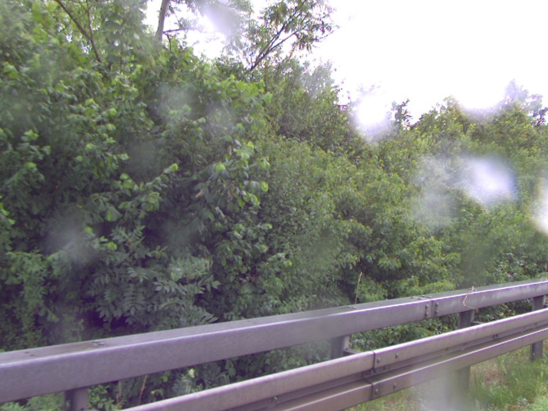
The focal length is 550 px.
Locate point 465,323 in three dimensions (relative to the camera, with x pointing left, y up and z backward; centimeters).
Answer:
(-264, -159, -799)

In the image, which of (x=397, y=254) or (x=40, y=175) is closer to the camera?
(x=40, y=175)

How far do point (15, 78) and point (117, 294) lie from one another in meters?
1.79

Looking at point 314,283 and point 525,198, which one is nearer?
point 314,283

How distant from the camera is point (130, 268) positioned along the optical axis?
5045 millimetres

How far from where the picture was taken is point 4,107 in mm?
4064

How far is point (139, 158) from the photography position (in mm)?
5600

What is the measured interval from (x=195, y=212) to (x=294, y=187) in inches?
62.1

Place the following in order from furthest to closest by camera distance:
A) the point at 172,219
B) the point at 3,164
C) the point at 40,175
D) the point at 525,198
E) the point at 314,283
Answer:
the point at 525,198, the point at 314,283, the point at 172,219, the point at 40,175, the point at 3,164

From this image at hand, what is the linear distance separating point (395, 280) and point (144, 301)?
3.65 m

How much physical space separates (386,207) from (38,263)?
4.34 meters

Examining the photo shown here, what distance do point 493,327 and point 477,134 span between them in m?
10.9

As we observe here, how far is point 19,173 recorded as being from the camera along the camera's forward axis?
462 cm

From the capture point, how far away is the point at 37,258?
4134 millimetres

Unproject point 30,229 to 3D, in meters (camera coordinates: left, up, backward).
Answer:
(2.22, -0.21, -4.77)

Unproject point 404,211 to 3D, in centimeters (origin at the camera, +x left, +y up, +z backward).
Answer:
(-156, -8, -694)

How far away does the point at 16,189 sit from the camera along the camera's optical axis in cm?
431

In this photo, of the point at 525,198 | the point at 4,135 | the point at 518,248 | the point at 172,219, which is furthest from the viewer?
the point at 525,198

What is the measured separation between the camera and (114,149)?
17.4 ft

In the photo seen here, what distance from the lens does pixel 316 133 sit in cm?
952

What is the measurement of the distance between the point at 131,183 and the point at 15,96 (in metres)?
1.11

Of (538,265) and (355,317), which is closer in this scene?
(355,317)

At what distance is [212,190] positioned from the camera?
4.97 m
